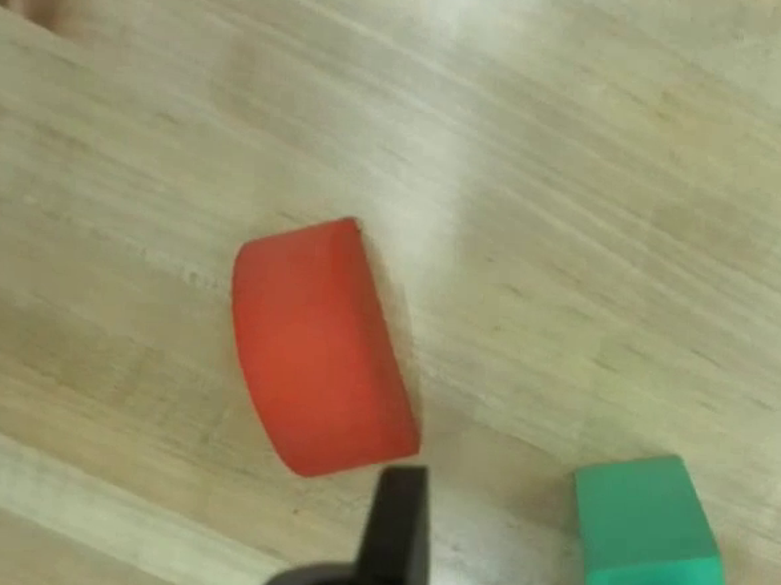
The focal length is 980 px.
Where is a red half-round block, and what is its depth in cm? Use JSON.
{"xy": [319, 349], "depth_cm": 28.2}
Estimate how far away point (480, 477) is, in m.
0.337
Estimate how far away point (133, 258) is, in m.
0.318
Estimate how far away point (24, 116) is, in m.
0.305
